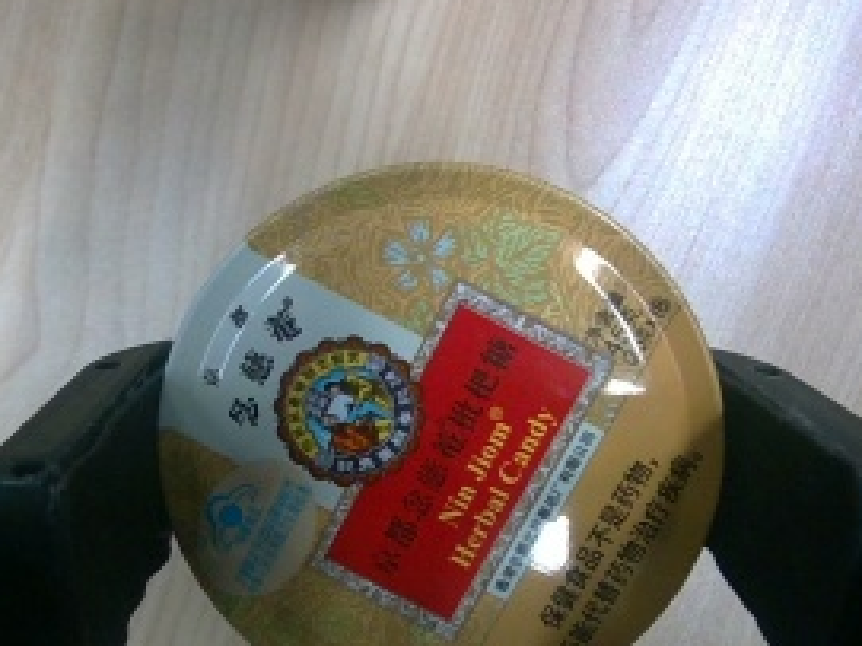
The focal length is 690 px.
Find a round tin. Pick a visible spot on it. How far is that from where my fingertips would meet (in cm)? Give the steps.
Where the fingertips would meet: at (421, 412), depth ≈ 11.4 cm
Round tin: at (443, 415), depth ≈ 8.2 cm
Forward = object depth - fingertip depth = 8.2 - 11.4 = -3.2 cm
Right of the fingertips ≈ 0.0 cm
Down from the fingertips ≈ -0.2 cm
Total distance = √(forward² + right² + down²) = √((-3.2)² + 0.0² + (-0.2)²) = 3.2 cm
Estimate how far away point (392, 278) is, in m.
0.08
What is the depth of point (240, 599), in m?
0.09
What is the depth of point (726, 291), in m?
0.17
